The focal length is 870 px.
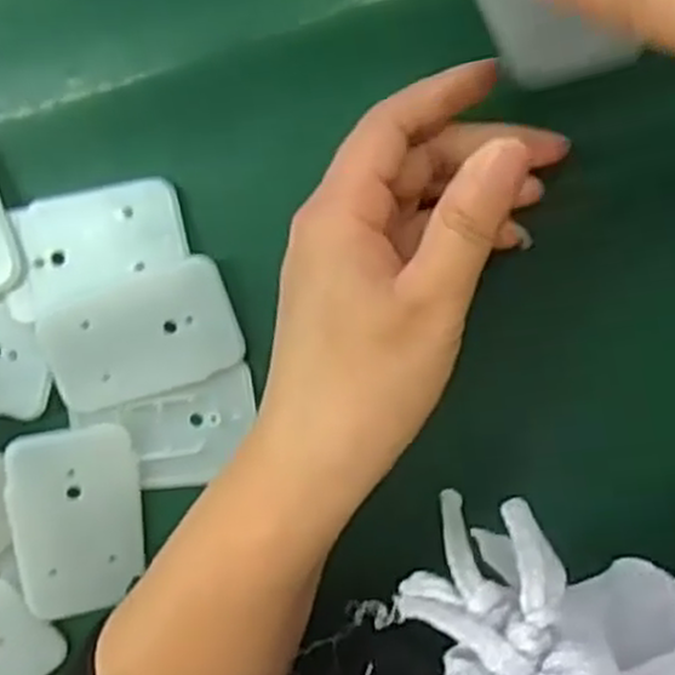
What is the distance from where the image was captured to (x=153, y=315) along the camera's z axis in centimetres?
31.8

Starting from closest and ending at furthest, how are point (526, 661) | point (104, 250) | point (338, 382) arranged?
point (526, 661)
point (338, 382)
point (104, 250)

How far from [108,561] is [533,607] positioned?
0.615 feet

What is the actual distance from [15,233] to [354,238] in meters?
0.14

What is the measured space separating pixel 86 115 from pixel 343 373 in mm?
153

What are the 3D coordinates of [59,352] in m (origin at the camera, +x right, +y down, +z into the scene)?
(-0.099, 0.004, 0.318)

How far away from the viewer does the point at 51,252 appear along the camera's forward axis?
318mm

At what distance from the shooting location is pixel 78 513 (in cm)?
32.9

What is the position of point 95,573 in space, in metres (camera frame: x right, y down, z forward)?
(-0.089, 0.085, 0.337)

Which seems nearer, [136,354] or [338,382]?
[338,382]

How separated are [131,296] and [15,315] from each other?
0.04 meters

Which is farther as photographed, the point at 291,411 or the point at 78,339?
the point at 78,339

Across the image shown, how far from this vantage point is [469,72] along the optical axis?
10.38 inches

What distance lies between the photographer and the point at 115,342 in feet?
1.05

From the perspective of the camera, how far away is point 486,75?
266mm

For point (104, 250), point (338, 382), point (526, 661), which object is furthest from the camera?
point (104, 250)

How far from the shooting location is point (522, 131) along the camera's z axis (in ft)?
0.91

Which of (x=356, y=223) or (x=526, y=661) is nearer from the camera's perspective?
(x=526, y=661)

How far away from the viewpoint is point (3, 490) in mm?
320

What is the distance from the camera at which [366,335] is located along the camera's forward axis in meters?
0.23

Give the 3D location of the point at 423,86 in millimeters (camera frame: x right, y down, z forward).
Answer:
(27, -77, 260)

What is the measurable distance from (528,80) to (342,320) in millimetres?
93

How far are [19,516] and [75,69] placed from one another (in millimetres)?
162
